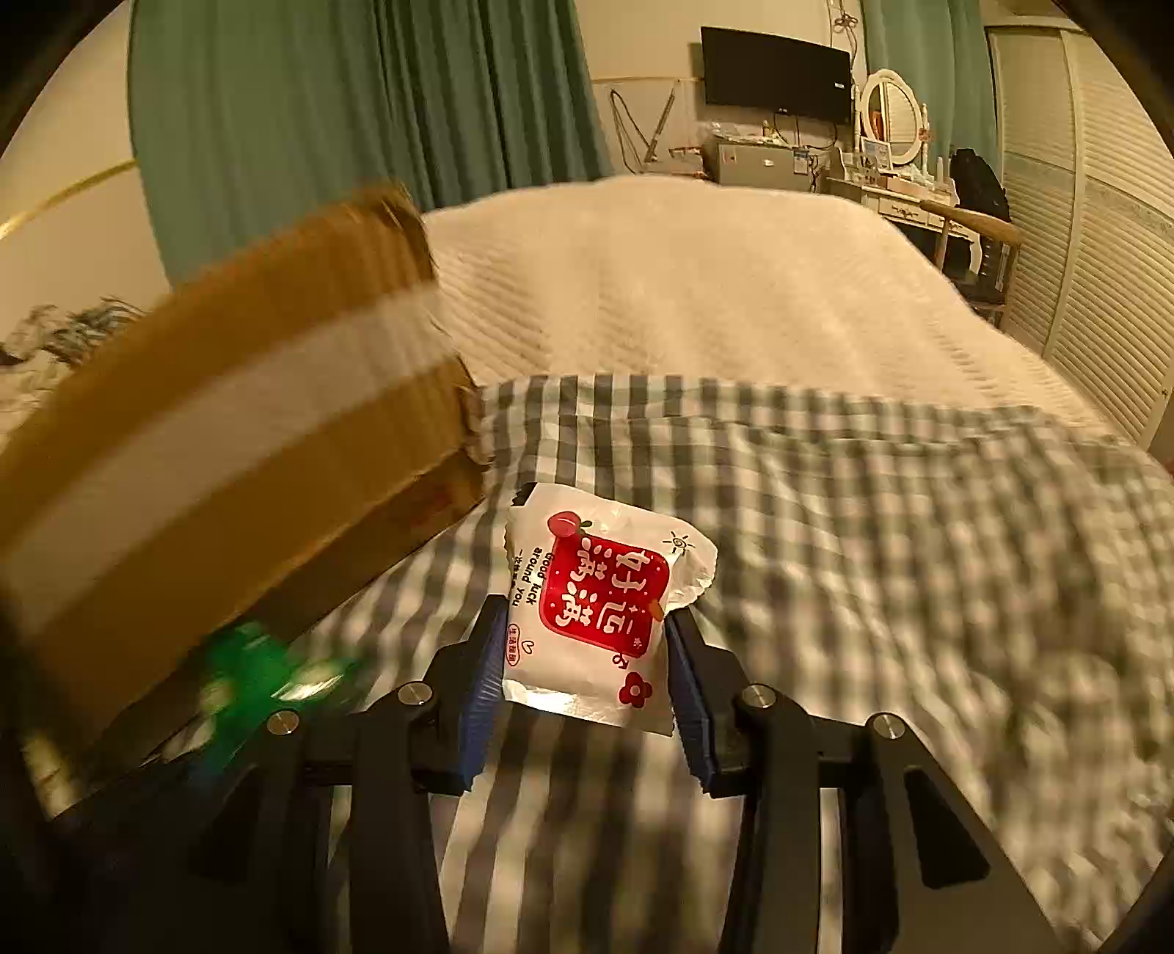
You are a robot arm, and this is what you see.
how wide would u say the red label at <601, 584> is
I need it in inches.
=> 1.1 inches.
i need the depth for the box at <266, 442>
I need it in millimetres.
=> 116 millimetres.
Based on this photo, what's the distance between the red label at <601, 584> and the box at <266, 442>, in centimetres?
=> 11.2 centimetres.
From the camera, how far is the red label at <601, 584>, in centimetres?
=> 11.5 centimetres.
